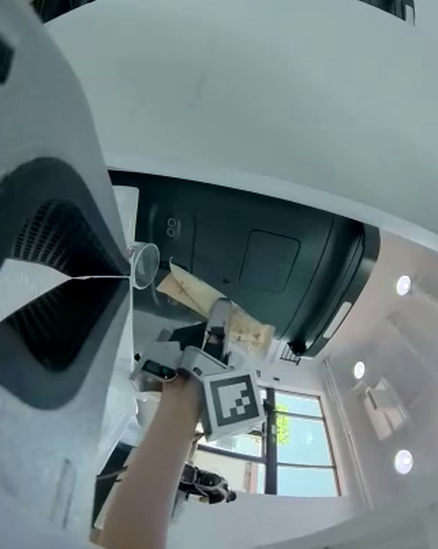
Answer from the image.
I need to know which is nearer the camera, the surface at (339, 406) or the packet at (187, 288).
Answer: The packet at (187, 288)
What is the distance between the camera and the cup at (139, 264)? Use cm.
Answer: 36.0 cm
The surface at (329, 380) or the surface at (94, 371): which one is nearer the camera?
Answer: The surface at (94, 371)
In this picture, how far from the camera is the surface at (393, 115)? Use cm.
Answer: 11.4 cm
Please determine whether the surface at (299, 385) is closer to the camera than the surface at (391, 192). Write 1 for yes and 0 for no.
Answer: 0
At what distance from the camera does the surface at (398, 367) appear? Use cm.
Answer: 376.0 cm
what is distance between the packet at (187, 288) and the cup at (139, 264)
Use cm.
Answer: 10.1 cm
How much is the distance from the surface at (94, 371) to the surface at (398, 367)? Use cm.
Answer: 618.9 cm
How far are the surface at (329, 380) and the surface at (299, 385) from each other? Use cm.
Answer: 97.2 cm
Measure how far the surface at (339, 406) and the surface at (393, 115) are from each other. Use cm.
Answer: 676.3 cm
